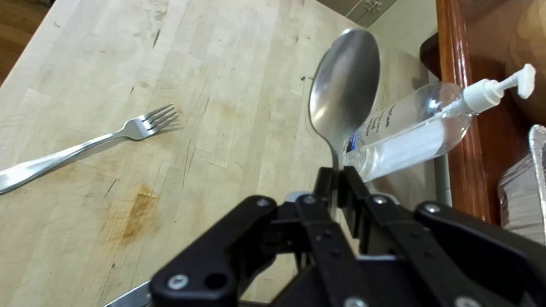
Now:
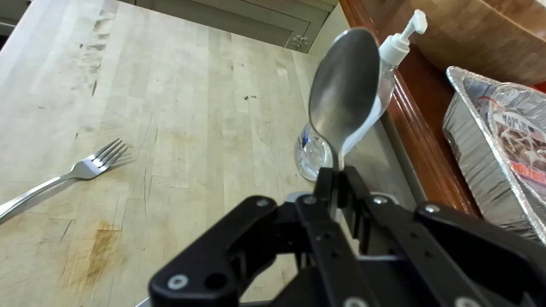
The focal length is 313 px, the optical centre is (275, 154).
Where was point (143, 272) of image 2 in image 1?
[171, 244]
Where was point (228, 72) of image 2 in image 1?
[292, 43]
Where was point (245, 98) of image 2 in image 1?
[302, 78]
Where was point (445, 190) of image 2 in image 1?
hidden
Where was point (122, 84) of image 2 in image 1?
[183, 39]
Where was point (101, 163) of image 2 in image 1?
[151, 125]
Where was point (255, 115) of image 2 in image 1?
[307, 100]
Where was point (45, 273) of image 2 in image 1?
[87, 226]
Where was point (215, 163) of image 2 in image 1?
[256, 147]
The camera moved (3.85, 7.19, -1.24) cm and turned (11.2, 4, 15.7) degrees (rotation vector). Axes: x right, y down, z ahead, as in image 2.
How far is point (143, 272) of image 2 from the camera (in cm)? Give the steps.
Match in image 1: (171, 244)
Lens distortion: small
Corrected for the turn = (171, 244) rotated by (-11.2, -4, -15.7) degrees = (176, 350)
Disparity in y = 350 - 272 = 78 px
Pixels from centre = 350 - 154 = 196 px
Depth = (focal length * move down - pixels from centre * move ahead) / disparity = (313 * 7.19 - 196 * (-1.24)) / 78 = (2250.47 - (-243.04)) / 78 = 2493.51 / 78 = 32.0 cm
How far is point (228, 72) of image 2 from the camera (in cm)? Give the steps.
Match in image 1: (292, 43)
Lens distortion: small
Corrected for the turn = (292, 43) rotated by (-11.2, -4, -15.7) degrees = (249, 110)
Disparity in y = 110 - 72 = 38 px
Pixels from centre = 110 - 154 = -44 px
Depth = (focal length * move down - pixels from centre * move ahead) / disparity = (313 * 7.19 - (-44) * (-1.24)) / 38 = (2250.47 - 54.56) / 38 = 2195.91 / 38 = 57.8 cm
